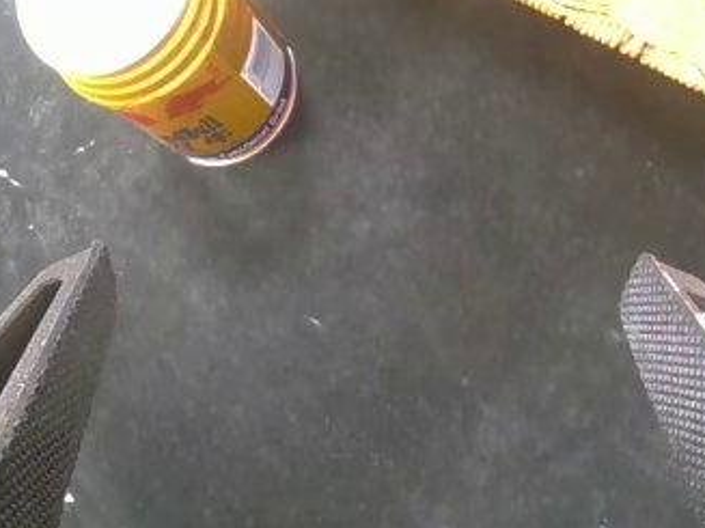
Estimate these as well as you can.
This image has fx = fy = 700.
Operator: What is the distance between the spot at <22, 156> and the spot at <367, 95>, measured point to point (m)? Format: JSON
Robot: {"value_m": 0.161}
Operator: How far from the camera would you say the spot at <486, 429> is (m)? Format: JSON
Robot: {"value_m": 0.250}
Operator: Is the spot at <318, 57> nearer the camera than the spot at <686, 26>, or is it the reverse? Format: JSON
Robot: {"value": "spot at <686, 26>"}
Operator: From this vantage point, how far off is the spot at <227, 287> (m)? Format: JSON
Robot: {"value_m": 0.281}
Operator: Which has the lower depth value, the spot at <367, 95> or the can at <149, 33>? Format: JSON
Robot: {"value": "can at <149, 33>"}
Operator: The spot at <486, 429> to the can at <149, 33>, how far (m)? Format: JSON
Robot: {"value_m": 0.171}
